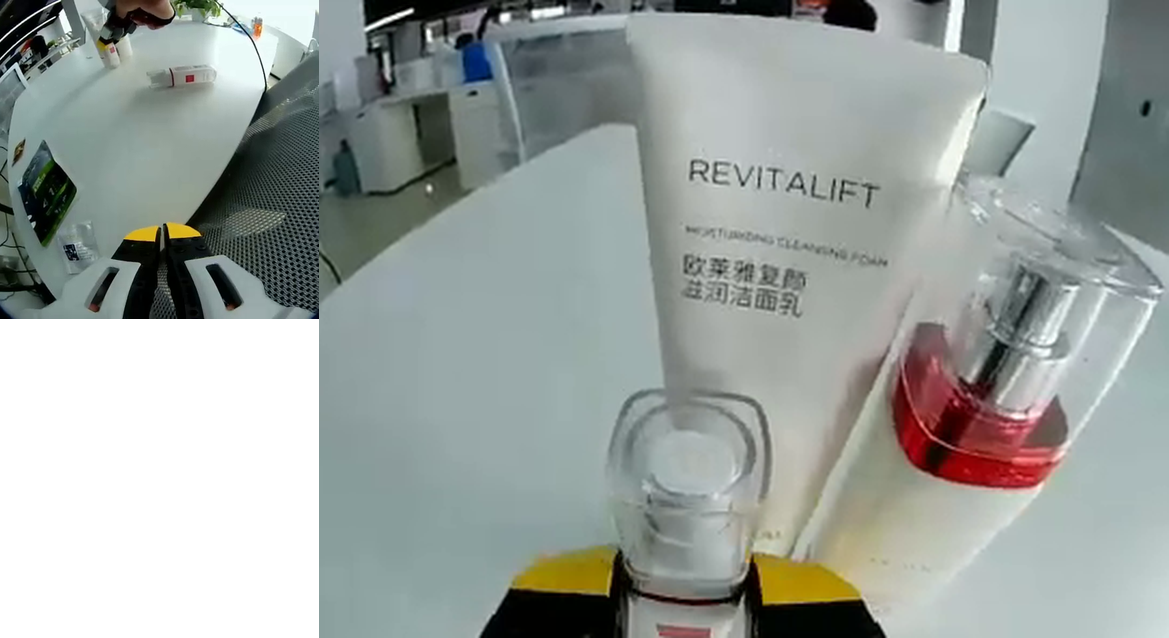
I need to know: is the spot at pixel (946, 599) over 10 inches from the camera? True or false? -> False.
I need to know: is the pump bottle @ (986, 409) over 6 inches from the camera? True or false? -> False.
I need to know: is the white counter @ (401, 452) over 3 inches from the camera? True or false? -> True.
I need to know: is the spot at pixel (804, 172) over 3.7 inches from the camera? True or false? -> False.
I need to know: is the spot at pixel (328, 209) over 50 inches from the camera? True or false? -> True.
I need to know: is the spot at pixel (924, 507) over 1 inch from the camera? True or false? -> True.
